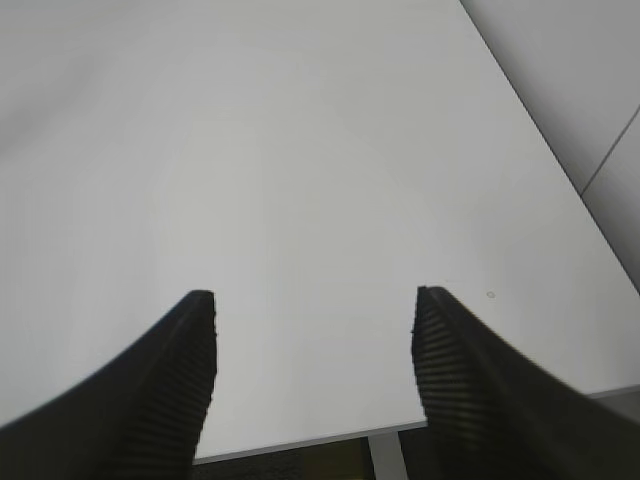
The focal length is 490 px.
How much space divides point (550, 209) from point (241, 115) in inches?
12.93

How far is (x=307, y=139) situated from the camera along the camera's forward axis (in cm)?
51.7

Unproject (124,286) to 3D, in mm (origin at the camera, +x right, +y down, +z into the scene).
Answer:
(-161, 53, 400)

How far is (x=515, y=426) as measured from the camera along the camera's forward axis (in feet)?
0.220

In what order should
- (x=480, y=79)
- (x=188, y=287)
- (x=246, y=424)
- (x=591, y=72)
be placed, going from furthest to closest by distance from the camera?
(x=480, y=79)
(x=591, y=72)
(x=188, y=287)
(x=246, y=424)

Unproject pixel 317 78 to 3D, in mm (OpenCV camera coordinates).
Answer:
(-6, -170, 584)

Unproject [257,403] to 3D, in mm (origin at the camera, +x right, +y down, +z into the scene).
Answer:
(-45, 127, 344)

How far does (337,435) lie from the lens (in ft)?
1.092

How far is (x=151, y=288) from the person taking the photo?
1.310ft

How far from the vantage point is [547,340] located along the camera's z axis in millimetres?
376

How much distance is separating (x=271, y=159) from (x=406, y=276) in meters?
0.185

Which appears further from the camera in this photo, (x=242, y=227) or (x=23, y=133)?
(x=23, y=133)

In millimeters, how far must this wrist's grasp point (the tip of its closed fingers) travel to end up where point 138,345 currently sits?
45

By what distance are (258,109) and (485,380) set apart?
50.1 cm

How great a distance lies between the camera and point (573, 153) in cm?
50.6

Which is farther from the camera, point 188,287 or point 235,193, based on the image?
point 235,193

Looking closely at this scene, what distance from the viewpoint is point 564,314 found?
38.9cm

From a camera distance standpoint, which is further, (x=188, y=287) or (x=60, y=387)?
(x=188, y=287)

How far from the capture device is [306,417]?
339mm

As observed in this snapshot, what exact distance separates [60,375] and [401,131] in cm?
38.2

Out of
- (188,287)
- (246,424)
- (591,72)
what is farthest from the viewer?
(591,72)

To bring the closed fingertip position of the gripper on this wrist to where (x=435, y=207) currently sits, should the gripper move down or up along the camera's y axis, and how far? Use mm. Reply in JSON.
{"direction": "up", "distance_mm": 38}

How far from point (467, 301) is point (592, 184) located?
200mm

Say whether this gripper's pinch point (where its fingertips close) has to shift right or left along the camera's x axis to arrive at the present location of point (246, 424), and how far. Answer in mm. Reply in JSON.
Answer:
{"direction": "left", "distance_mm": 51}

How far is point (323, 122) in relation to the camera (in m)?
0.534

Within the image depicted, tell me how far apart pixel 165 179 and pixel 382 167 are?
0.213 metres

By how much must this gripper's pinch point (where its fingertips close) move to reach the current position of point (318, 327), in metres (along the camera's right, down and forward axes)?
(-0.002, 0.057, 0.260)
